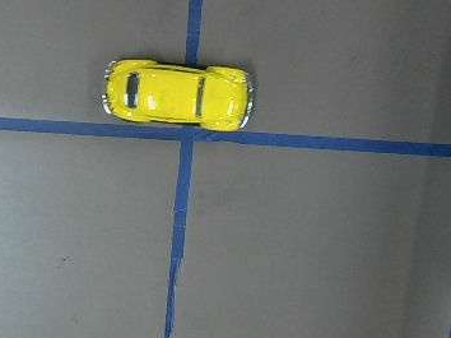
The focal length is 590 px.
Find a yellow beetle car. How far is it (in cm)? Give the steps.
Pixel: (147, 91)
Edges: (105, 86), (252, 102)
Apparent span = √((252 - 105)² + (102 - 86)²) = 148 px
Actual span ≈ 11.2 cm
Depth = focal length × actual span / apparent span = 590 × 11.2 / 148 = 44.6 cm
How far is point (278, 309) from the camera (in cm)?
49.6
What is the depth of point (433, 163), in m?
0.471
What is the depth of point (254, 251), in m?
0.487
